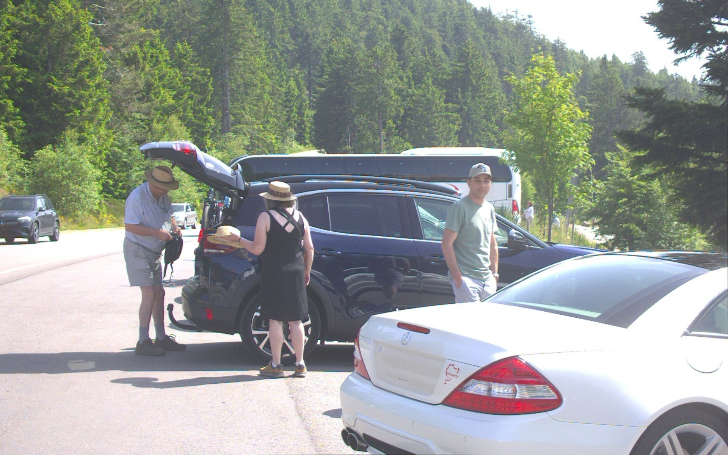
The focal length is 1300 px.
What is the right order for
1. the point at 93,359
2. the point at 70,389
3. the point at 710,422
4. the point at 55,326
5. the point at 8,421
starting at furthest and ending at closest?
the point at 55,326 > the point at 93,359 > the point at 70,389 > the point at 8,421 > the point at 710,422

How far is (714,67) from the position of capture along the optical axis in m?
20.4

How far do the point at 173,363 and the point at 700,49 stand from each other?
11.8 meters

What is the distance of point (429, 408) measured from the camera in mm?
5753

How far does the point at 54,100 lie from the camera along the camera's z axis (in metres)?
80.0

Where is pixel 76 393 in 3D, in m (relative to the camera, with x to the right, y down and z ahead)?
(-2.16, 1.28, 9.82)

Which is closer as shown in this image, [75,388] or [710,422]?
[710,422]

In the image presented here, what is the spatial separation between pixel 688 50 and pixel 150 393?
13127 mm

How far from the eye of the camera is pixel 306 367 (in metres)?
10.7

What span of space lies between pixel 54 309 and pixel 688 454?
11.7 m

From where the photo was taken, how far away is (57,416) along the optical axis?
884 cm

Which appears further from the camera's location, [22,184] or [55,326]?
[22,184]

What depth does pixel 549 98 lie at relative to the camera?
2709 centimetres

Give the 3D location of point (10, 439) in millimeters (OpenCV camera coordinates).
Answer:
(-2167, 1326, 8006)

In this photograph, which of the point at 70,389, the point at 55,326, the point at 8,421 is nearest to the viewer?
the point at 8,421

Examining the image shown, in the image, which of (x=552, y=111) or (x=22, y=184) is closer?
(x=552, y=111)

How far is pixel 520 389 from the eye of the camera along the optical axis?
5.36 meters

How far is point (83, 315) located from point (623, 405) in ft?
36.1

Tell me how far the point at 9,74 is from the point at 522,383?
248 feet

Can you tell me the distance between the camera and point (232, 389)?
1019 centimetres

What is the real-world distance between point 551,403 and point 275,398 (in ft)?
15.6

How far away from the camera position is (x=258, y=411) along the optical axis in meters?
9.01

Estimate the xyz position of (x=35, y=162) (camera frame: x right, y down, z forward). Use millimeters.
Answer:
(-18530, -3420, 73701)
